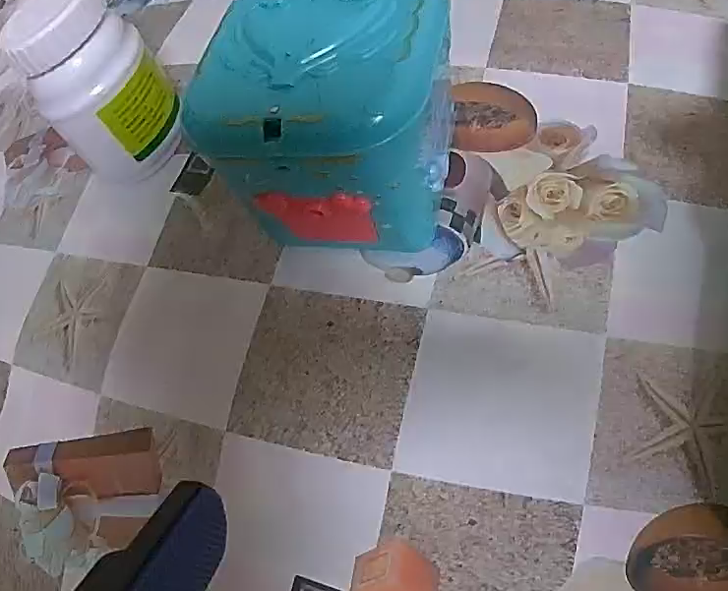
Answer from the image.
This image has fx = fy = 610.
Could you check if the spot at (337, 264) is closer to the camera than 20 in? Yes
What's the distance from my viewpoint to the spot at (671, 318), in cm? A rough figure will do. Approximately 20 cm
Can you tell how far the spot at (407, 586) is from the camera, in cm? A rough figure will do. Approximately 19 cm
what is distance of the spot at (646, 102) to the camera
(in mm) Approximately 239 mm
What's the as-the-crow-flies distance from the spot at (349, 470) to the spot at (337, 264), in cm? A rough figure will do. Approximately 8 cm
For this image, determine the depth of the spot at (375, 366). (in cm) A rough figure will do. Approximately 22 cm
